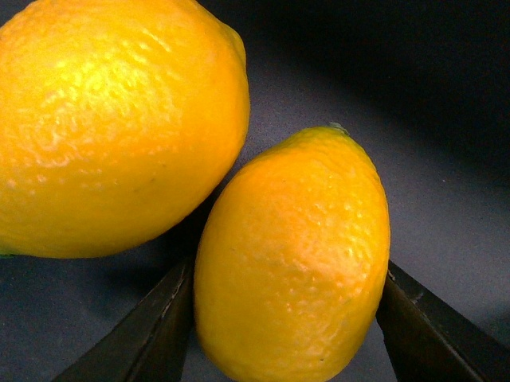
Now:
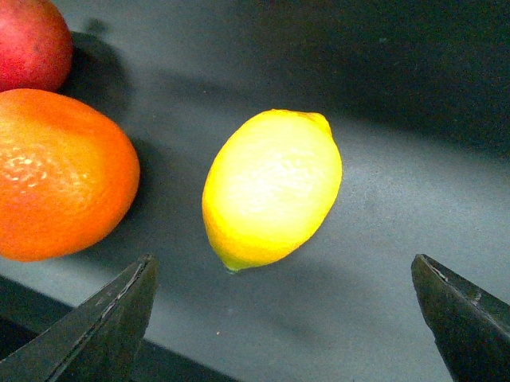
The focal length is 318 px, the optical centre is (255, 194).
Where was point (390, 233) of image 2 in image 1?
hidden
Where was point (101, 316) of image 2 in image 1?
on the gripper
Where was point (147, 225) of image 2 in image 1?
out of view
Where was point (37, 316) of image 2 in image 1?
out of view
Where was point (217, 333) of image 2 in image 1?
out of view
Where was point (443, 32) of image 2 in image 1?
out of view
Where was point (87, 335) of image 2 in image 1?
on the gripper
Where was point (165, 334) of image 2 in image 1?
out of view
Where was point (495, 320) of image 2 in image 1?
on the gripper
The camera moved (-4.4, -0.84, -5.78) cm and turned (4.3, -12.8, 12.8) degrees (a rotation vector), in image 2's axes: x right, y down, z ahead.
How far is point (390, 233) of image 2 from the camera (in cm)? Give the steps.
Match in image 1: hidden, so can't triangulate
Estimated depth ≈ 18.5 cm
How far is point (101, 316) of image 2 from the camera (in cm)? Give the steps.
Match in image 1: it moves with the camera, so can't triangulate
Estimated depth ≈ 7.1 cm
